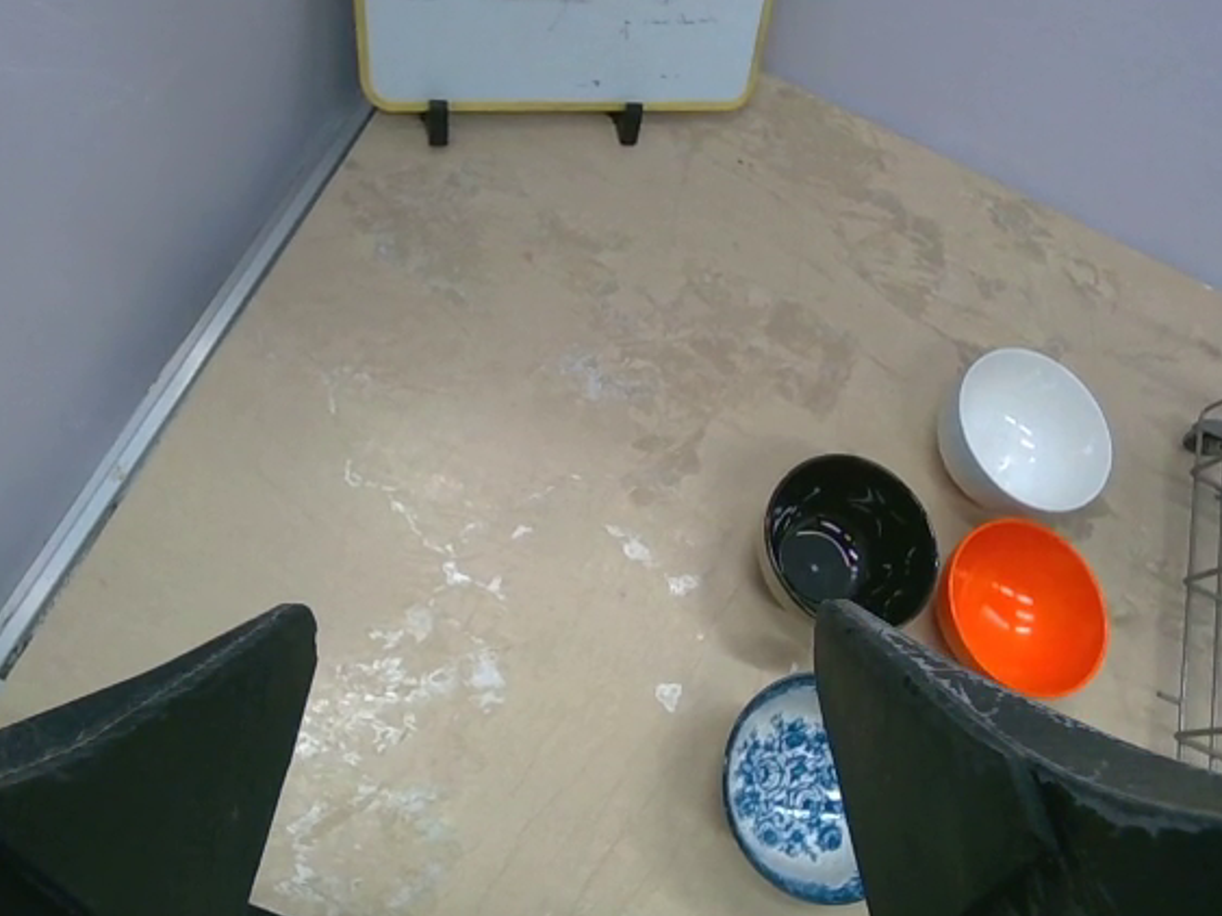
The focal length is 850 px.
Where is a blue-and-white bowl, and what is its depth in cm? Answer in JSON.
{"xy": [784, 808], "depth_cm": 48.8}
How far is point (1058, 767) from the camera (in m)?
0.075
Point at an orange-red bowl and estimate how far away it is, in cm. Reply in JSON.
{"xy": [1021, 602], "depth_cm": 55.2}
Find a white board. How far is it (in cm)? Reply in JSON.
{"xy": [472, 27], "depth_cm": 56.7}
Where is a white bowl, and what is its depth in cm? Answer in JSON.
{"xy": [1021, 428], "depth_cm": 59.6}
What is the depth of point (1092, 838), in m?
0.064
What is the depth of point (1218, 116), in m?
0.629
